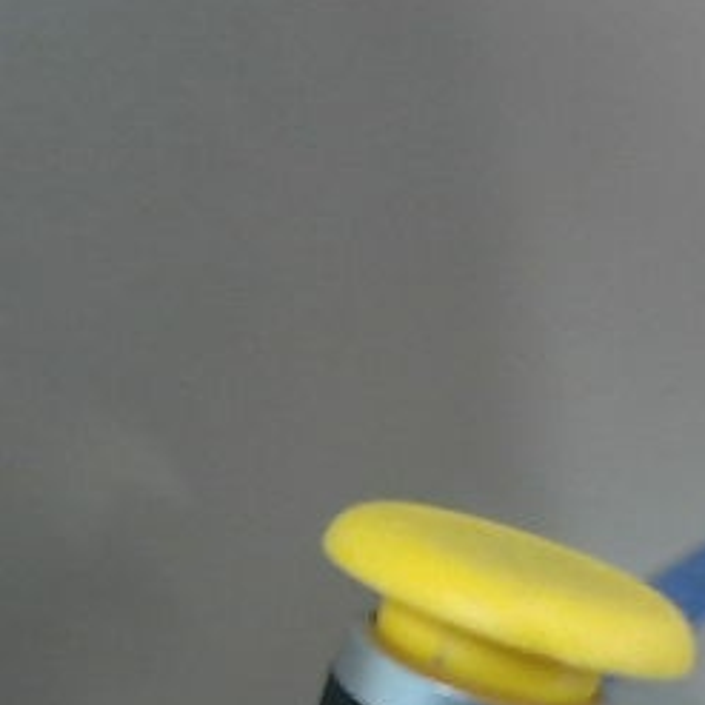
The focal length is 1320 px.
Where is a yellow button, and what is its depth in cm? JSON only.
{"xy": [515, 617], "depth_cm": 11.6}
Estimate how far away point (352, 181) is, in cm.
17.5
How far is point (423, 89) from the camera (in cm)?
17.5
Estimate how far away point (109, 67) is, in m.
0.169
